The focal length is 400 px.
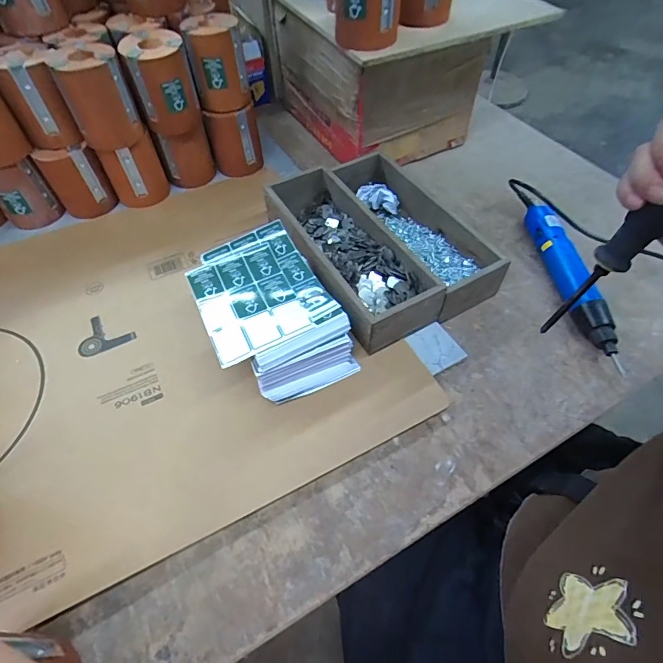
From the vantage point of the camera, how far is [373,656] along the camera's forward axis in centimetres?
40.7

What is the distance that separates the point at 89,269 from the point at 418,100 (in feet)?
1.812

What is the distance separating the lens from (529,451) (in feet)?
1.366

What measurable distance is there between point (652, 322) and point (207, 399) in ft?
1.819

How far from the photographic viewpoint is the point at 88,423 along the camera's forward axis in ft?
1.377

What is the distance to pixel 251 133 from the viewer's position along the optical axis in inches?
24.93

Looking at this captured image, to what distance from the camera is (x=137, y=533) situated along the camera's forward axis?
35.6 cm

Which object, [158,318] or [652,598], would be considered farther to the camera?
[158,318]

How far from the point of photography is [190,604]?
1.122ft

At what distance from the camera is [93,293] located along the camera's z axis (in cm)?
53.3

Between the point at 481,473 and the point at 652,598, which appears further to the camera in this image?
the point at 481,473

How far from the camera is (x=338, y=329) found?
42.4 centimetres

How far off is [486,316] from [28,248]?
660mm

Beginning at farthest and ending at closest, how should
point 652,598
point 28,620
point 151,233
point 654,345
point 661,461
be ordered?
point 151,233 → point 654,345 → point 28,620 → point 661,461 → point 652,598

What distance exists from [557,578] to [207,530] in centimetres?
27.8

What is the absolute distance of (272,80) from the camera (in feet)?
2.543

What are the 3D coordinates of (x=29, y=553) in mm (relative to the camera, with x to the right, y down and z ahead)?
(-263, 193, 350)

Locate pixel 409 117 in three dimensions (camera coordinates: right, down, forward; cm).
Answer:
(12.4, -34.0, 63.8)

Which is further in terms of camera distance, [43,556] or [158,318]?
[158,318]

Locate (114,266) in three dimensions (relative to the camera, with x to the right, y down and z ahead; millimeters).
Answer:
(-308, -92, 570)

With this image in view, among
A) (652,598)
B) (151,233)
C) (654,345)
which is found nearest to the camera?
(652,598)

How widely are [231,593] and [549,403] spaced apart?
1.219 feet

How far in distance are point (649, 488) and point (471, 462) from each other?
7.04 inches
